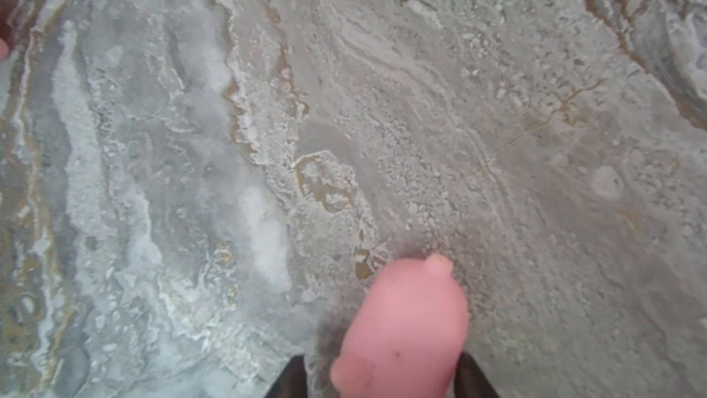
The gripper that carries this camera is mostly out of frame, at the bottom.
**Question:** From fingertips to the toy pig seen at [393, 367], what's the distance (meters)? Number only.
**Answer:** 0.016

